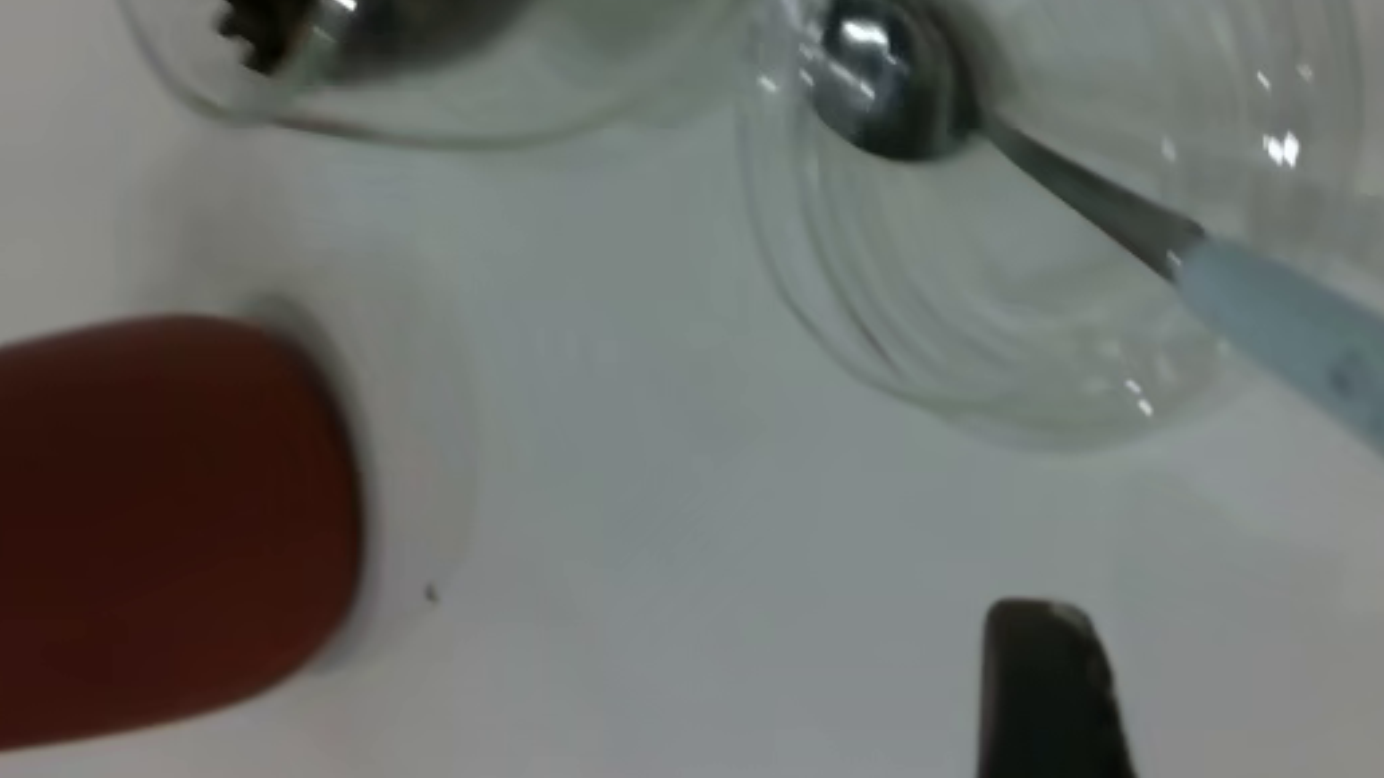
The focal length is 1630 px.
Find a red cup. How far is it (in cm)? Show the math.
Pixel: (140, 532)
Endpoints: (97, 327), (153, 723)
Size in the image = √((153 - 97)² + (723 - 327)²) = 400 px
Actual size ≈ 8.8 cm
Distance from the camera = focal length · actual size / size in the image = 1630 · 8.8 / 400 = 35.9 cm
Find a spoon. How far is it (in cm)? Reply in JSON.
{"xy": [902, 81], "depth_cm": 23.4}
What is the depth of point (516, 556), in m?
0.333
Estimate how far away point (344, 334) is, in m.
0.377
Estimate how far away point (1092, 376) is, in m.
0.225
